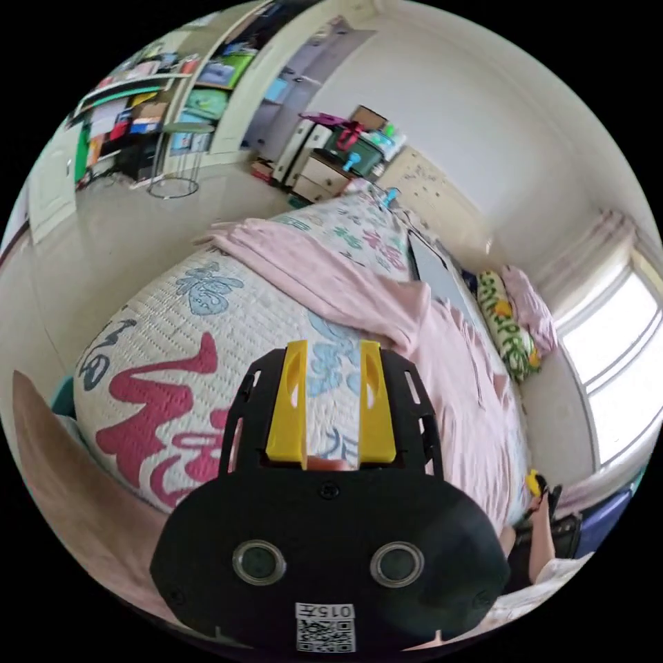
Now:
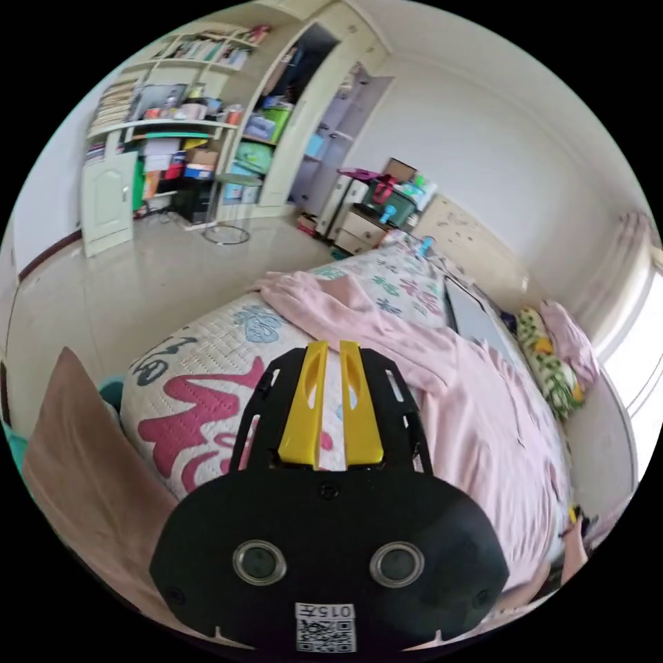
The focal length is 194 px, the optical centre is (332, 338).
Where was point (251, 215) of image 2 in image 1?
[201, 163]
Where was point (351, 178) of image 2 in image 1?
[314, 123]
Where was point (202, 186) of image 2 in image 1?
[148, 139]
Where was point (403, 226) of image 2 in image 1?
[368, 176]
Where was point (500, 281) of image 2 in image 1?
[463, 239]
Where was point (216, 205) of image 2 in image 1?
[163, 157]
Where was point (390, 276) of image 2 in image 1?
[352, 227]
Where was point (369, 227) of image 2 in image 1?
[331, 174]
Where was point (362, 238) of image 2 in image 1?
[322, 185]
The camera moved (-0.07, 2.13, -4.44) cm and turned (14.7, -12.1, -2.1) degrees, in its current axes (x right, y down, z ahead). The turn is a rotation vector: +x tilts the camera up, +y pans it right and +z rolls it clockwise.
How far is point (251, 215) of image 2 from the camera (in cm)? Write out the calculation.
In image 1: (201, 163)
Lens distortion: too large to triangulate
Depth ≈ 258.8 cm
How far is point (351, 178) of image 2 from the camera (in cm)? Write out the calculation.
In image 1: (314, 123)
Lens distortion: too large to triangulate
Depth ≈ 224.6 cm
